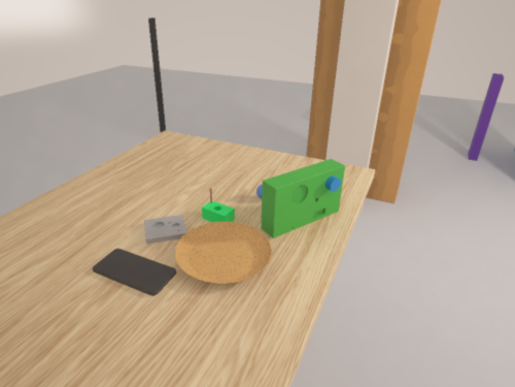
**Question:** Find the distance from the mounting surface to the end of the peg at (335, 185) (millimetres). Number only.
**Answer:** 16

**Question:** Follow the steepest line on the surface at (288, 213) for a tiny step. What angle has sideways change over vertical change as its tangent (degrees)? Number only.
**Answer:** 0

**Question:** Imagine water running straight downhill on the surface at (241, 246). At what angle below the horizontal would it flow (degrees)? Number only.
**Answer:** 0

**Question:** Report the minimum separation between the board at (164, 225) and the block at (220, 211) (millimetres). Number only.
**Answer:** 45

